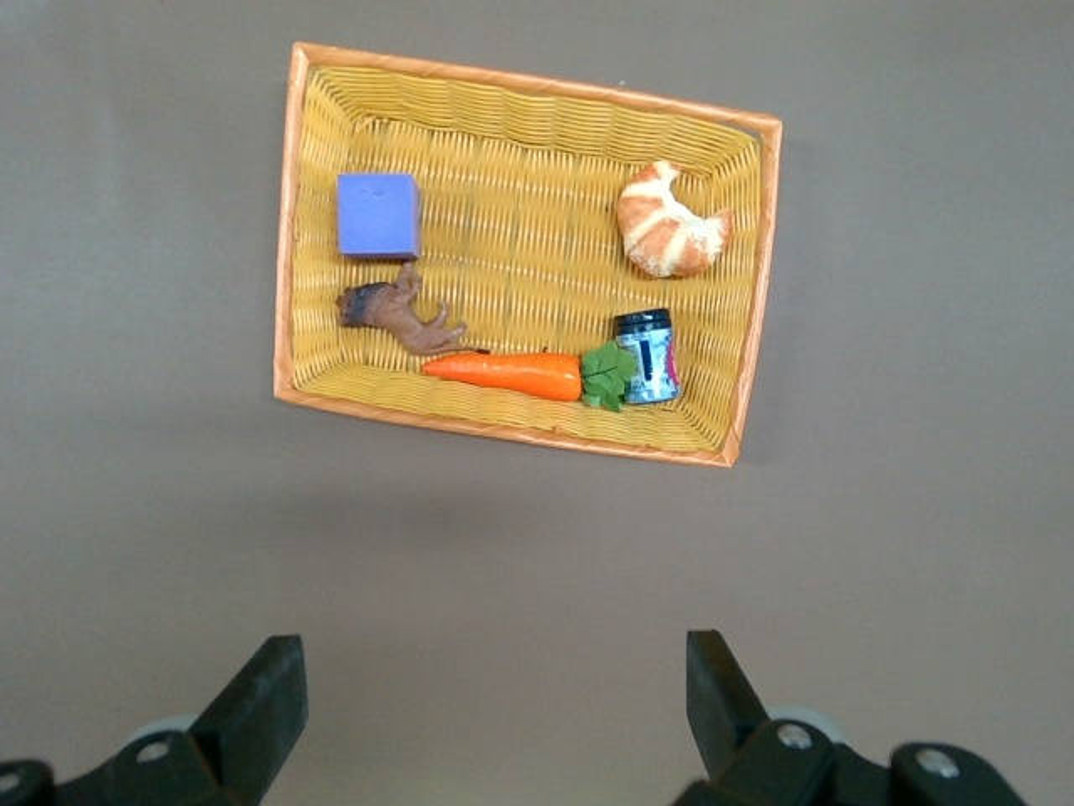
1. Could you estimate the x, y, z coordinates of the carrot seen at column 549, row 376 relative to the camera? I'd like them in millimeters, and the axes are x right, y down, z forward.
(8, -25, 565)
2. Give me the signed offset of the croissant from the camera along each of the axes x right, y down, z forward, in millimeters.
(106, -135, 537)
3. What would the coordinates of the brown toy animal be in the camera's reference frame (x right, y down, z forward), in millimeters?
(-142, -88, 558)
